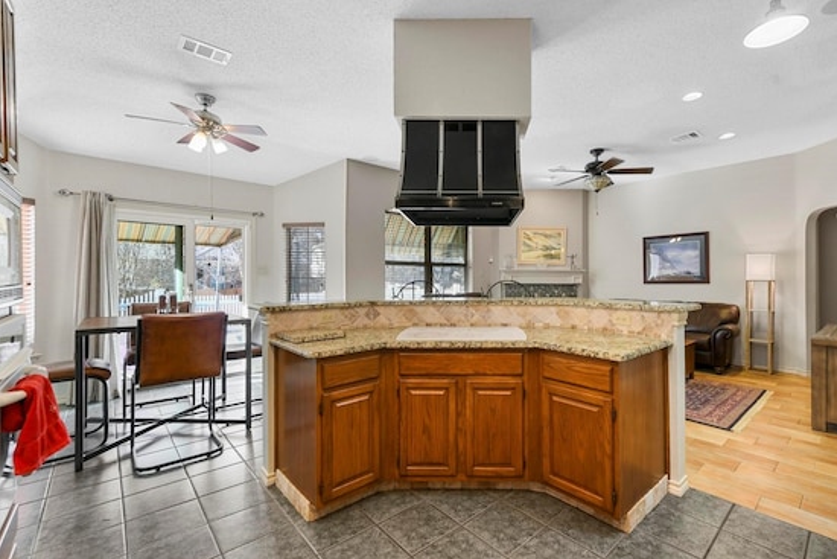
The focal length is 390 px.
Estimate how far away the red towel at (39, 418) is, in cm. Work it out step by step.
Edge pixels: (16, 381), (45, 462)
True size ≈ 28.9 cm
Apparent size = sqrt((45 - 16)^2 + (462 - 381)^2) = 86 px
Distance = focal length * true size / apparent size = 390 * 28.9 / 86 = 131.1 cm
